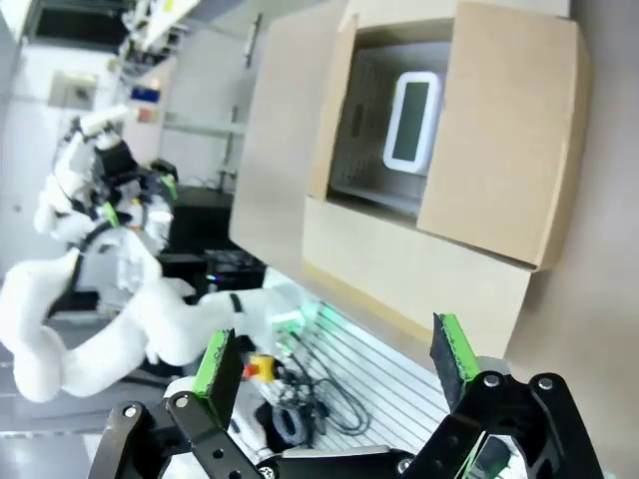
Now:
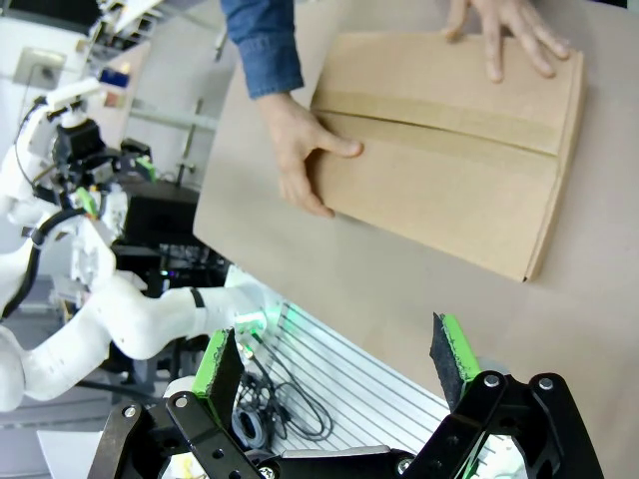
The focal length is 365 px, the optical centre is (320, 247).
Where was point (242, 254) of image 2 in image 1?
[276, 257]
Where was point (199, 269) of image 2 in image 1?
[244, 272]
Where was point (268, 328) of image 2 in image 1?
[305, 326]
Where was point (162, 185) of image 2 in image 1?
[204, 192]
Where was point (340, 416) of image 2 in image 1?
[377, 410]
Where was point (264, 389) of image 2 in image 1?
[303, 386]
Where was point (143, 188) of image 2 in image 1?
[185, 197]
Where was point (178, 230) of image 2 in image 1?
[221, 235]
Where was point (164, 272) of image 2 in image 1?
[210, 277]
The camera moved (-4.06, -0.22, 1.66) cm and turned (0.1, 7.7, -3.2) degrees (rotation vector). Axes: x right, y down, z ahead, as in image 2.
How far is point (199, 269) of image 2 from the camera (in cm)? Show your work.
Match in image 1: (244, 272)
Lens distortion: small
Corrected for the turn = (244, 272) rotated by (-0.1, -7.7, 3.2) degrees = (190, 268)
Shift in x = 190 - 199 = -9 px, too small to triangulate
Estimated depth ≈ 211.9 cm
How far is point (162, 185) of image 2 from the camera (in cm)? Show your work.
Match in image 1: (204, 192)
Lens distortion: too large to triangulate
Estimated depth ≈ 215.4 cm
